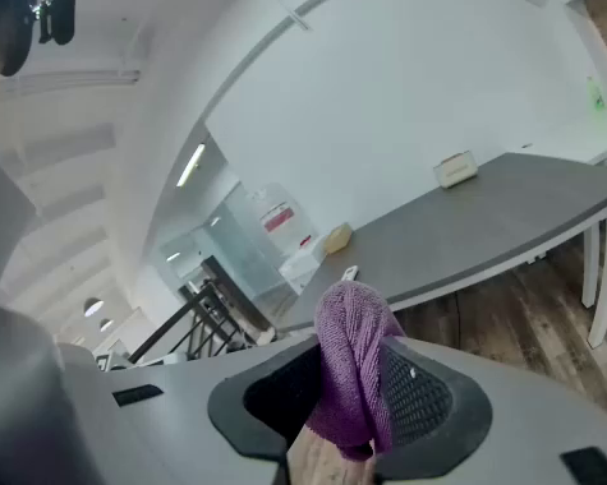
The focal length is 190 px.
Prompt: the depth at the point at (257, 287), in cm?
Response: 479.7

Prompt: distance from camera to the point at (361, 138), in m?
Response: 0.966

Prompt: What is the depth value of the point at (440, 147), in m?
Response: 0.769

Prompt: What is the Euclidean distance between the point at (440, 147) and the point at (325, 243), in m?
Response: 0.839

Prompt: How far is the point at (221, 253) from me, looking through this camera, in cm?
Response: 485.7

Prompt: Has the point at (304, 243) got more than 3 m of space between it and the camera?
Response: No

